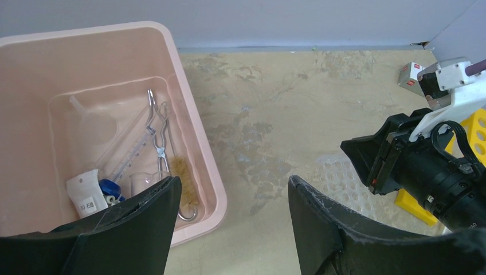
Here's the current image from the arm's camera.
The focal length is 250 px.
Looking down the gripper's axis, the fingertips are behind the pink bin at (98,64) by 237 mm.
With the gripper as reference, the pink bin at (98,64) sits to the left.
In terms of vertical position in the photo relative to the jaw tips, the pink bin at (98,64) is further up.
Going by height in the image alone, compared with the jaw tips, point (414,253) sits lower.
